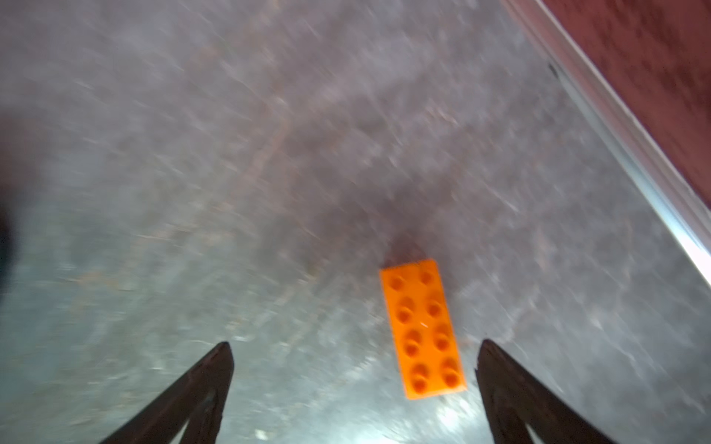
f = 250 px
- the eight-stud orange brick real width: 3.1 cm
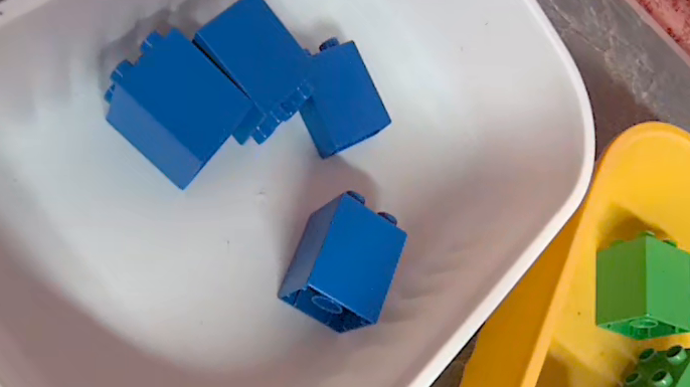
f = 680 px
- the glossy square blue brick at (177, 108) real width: 4.2 cm
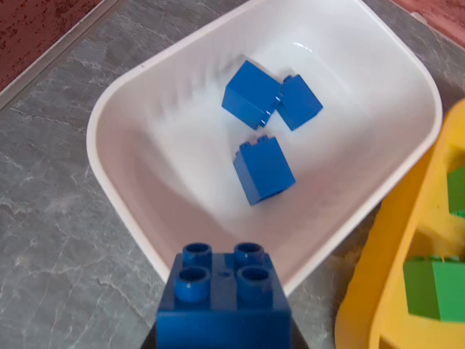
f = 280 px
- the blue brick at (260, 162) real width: 3.9 cm
